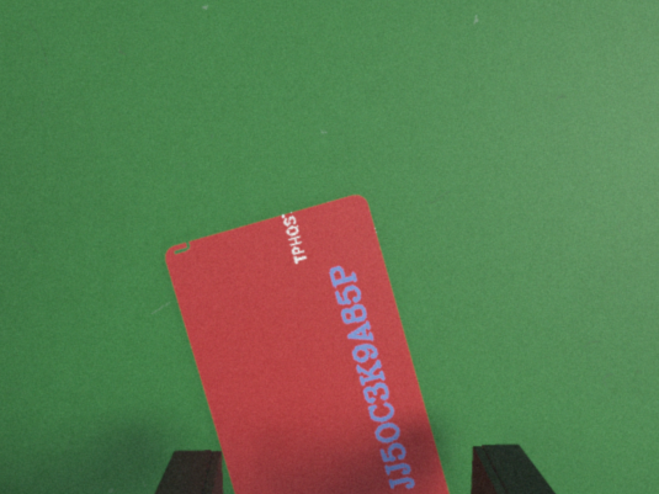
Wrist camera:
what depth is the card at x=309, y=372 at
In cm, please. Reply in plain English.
The card at x=309, y=372 sits 17.5 cm from the camera.
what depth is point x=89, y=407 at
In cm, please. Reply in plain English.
Point x=89, y=407 sits 18.0 cm from the camera.
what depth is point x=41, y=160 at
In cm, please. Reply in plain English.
Point x=41, y=160 sits 17.4 cm from the camera.
